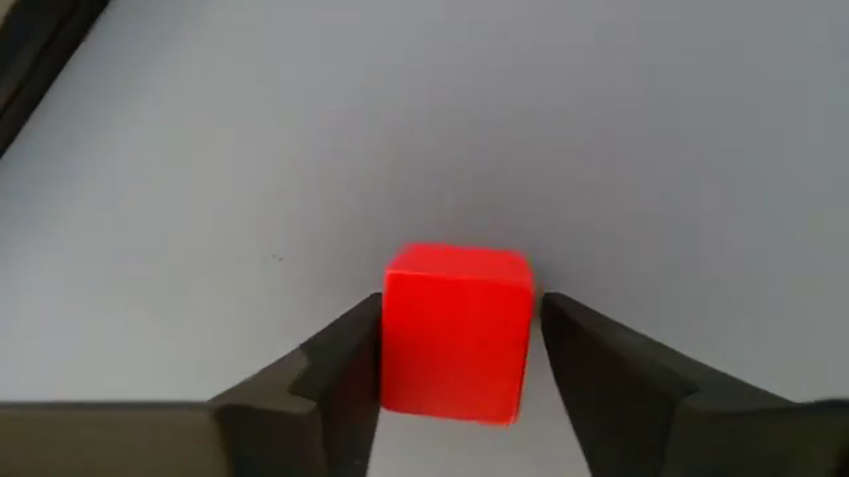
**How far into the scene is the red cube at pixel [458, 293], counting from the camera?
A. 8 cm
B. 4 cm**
A

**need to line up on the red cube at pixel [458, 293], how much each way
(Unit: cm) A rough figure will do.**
0 cm to the left, 2 cm up

